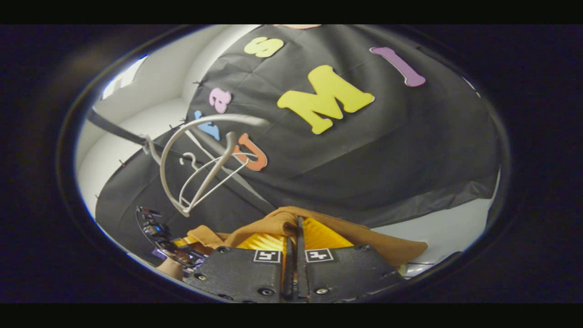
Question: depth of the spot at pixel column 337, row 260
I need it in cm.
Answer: 6.1 centimetres

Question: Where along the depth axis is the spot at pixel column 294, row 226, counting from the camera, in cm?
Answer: 11.4 centimetres

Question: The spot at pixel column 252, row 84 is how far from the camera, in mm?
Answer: 575 millimetres

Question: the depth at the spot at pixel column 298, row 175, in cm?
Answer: 93.7 centimetres

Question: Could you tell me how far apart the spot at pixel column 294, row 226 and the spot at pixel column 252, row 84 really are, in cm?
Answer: 80.5 centimetres

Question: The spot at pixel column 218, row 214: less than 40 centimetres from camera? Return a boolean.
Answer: False

